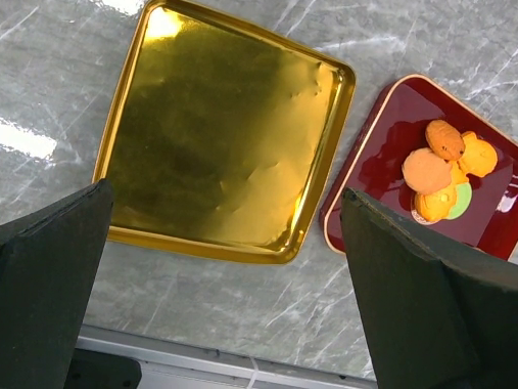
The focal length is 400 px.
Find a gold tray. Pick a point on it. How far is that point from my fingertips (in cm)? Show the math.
Where the fingertips would meet: pixel (224, 193), depth: about 14.9 cm
Gold tray: pixel (225, 125), depth: about 30.7 cm
Forward = object depth - fingertip depth = 30.7 - 14.9 = 15.8 cm
Right of the fingertips: about -0.6 cm
Down from the fingertips: about -3.3 cm
Distance = sqrt(forward^2 + right^2 + down^2) = sqrt(15.8^2 + (-0.6)^2 + (-3.3)^2) = 16.2 cm
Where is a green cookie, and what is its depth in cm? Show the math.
Pixel: (463, 189)
Opposite edges: (455, 218), (467, 182)
Apparent size = sqrt((467 - 455)^2 + (218 - 182)^2) = 38 px
Real size: about 3.7 cm
Distance = focal length * real size / apparent size = 400 * 3.7 / 38 = 38.9 cm
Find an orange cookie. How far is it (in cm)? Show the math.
Pixel: (427, 171)
Opposite edges: (406, 158), (445, 186)
Apparent size = sqrt((445 - 406)^2 + (186 - 158)^2) = 48 px
Real size: about 4.1 cm
Distance = focal length * real size / apparent size = 400 * 4.1 / 48 = 34.2 cm
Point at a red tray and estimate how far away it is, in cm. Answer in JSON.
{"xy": [506, 197], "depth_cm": 42.4}
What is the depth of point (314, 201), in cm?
34.1
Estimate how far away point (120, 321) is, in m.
0.314
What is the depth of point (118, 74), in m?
0.275
